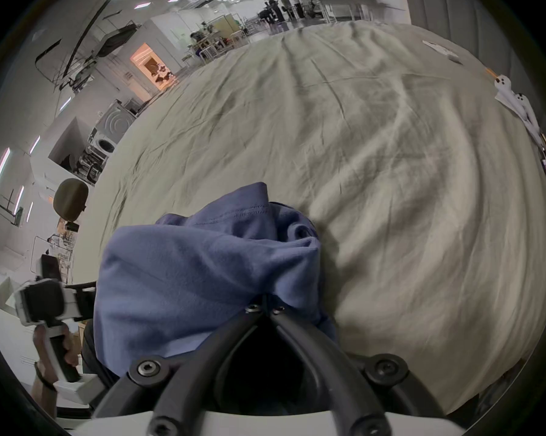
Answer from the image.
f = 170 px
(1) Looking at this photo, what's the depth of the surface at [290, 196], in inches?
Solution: 5.3 inches
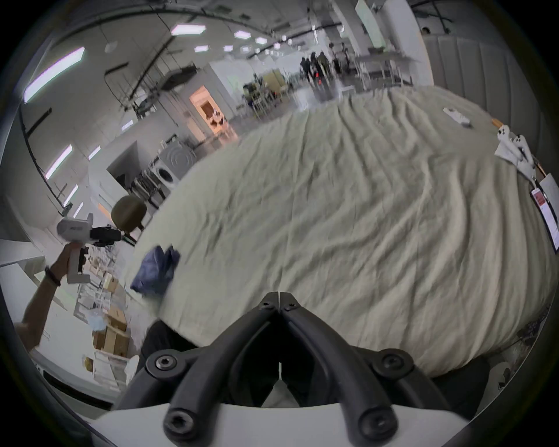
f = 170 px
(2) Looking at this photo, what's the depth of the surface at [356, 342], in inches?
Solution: 5.8 inches
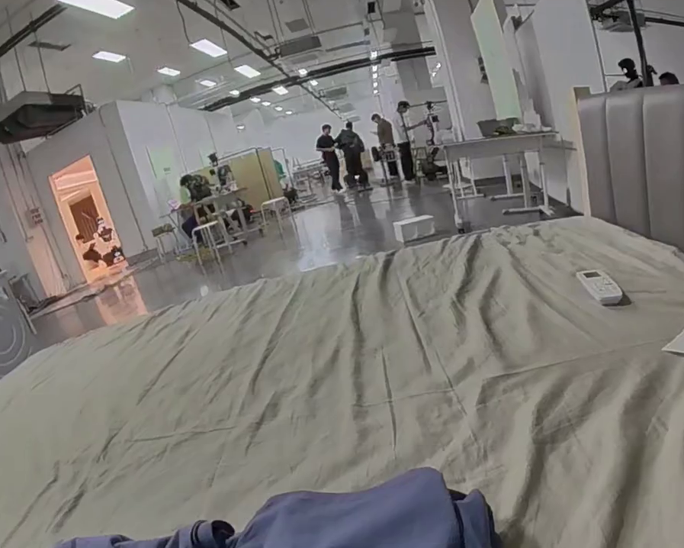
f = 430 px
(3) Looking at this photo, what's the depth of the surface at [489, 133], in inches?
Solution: 145.6 inches
